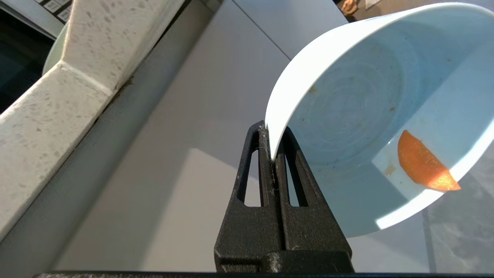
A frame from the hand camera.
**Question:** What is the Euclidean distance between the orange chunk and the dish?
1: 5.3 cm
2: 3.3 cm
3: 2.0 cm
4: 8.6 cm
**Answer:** 1

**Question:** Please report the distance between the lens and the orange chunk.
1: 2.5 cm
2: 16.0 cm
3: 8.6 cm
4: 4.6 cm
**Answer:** 2

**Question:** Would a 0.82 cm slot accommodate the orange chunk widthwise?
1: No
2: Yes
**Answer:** 1

